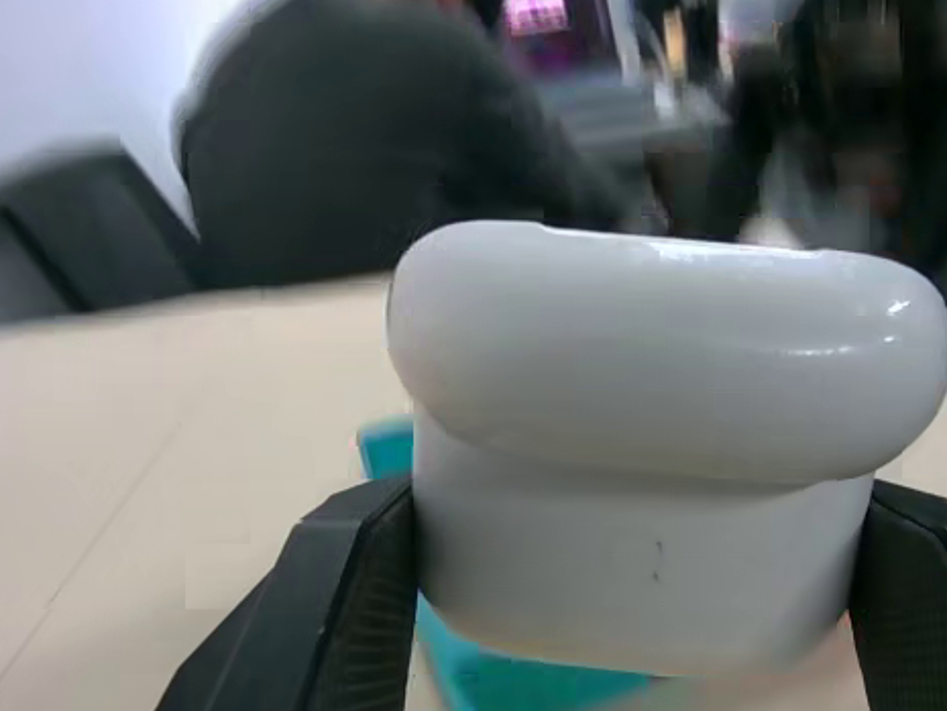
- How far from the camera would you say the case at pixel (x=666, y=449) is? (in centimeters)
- 7.7 centimeters
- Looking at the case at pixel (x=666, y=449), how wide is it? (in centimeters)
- 4.9 centimeters
